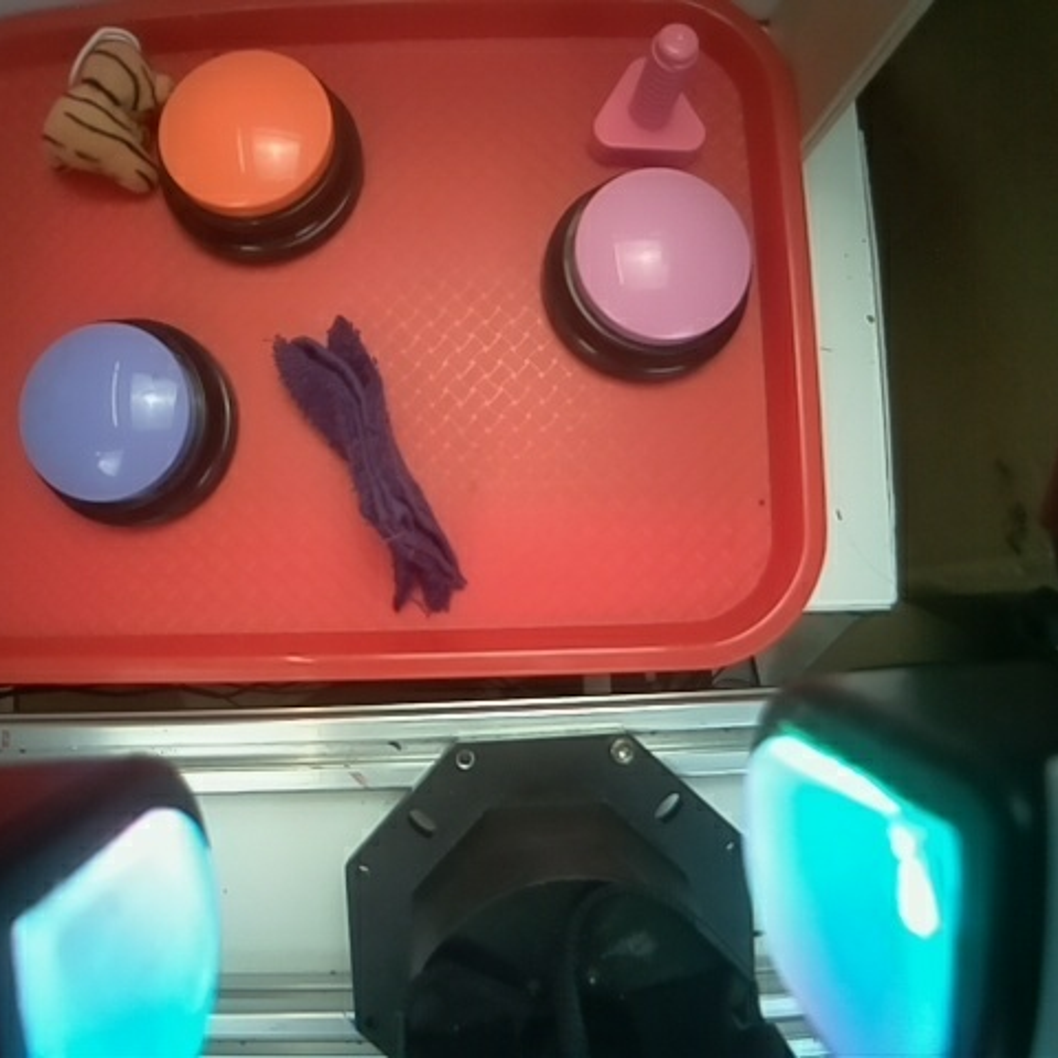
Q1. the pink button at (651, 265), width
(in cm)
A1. 6.8 cm

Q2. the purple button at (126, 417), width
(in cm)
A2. 6.8 cm

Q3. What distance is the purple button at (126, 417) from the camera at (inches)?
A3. 10.3 in

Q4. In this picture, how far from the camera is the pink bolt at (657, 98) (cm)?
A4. 26.8 cm

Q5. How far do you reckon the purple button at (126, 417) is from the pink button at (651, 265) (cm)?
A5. 20.2 cm

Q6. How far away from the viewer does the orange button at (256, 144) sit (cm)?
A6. 25.9 cm

